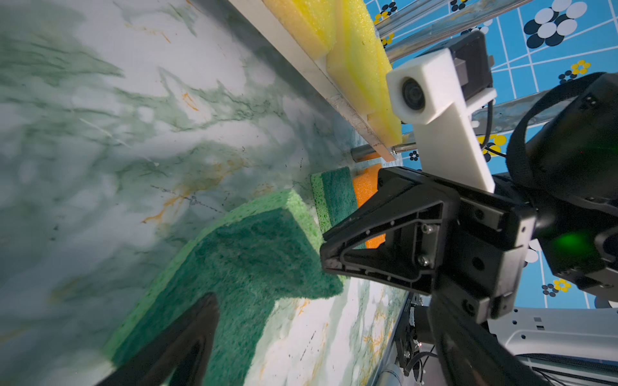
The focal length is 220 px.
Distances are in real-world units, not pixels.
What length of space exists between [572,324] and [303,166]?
434 mm

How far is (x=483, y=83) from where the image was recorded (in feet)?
0.398

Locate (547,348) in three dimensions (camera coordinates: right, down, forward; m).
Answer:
(0.319, 0.227, 0.307)

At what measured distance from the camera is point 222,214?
0.495 ft

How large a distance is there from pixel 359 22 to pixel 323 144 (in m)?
0.130

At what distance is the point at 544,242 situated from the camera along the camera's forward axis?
17.7 centimetres

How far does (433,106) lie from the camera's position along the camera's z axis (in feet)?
0.381

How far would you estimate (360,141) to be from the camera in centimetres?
40.6

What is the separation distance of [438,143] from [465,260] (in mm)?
69

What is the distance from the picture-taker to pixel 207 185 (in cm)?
14.5

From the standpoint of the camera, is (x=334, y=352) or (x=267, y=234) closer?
(x=267, y=234)

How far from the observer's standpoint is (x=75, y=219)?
93 millimetres

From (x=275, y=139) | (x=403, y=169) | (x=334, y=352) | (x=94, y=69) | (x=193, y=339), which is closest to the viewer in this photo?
(x=193, y=339)

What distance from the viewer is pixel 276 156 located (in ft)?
0.675

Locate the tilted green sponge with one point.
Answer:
(254, 264)

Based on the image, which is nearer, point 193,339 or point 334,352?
point 193,339

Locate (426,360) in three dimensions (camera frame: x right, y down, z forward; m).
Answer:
(0.192, 0.316, 0.402)

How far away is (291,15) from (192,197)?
0.120 meters
